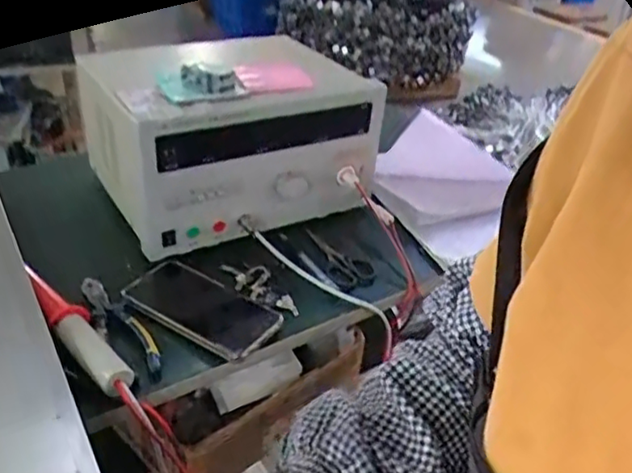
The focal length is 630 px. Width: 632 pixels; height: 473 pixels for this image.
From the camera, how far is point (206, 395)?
67.2 centimetres

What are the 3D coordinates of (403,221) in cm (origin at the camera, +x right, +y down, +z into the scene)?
(11.5, -2.0, 82.4)

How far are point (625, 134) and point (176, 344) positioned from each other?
50.3cm

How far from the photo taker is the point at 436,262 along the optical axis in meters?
0.780

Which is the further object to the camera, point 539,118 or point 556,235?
point 539,118

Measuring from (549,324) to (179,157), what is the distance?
506 mm

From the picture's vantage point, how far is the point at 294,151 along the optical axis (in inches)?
29.99

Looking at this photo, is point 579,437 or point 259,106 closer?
point 579,437

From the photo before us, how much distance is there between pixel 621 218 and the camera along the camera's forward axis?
0.748 ft

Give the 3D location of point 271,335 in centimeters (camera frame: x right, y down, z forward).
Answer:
(-4.5, 10.1, 64.0)

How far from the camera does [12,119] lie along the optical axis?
1.849 m

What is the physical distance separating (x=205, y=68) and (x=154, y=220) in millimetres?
194

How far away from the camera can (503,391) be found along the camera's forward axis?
25.1 cm

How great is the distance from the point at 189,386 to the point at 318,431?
0.981 ft

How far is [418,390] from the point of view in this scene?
1.175ft

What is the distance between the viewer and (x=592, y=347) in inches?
8.94

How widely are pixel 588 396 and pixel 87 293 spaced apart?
0.569 meters

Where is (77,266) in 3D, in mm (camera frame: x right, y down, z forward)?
(-438, 56, 1156)

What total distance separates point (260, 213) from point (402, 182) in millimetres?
234

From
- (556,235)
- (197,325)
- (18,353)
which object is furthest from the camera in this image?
(197,325)

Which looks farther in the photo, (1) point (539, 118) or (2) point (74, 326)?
(1) point (539, 118)

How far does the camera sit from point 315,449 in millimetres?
332

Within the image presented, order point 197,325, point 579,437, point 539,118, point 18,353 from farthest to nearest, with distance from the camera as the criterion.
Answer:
point 539,118 > point 197,325 > point 18,353 > point 579,437
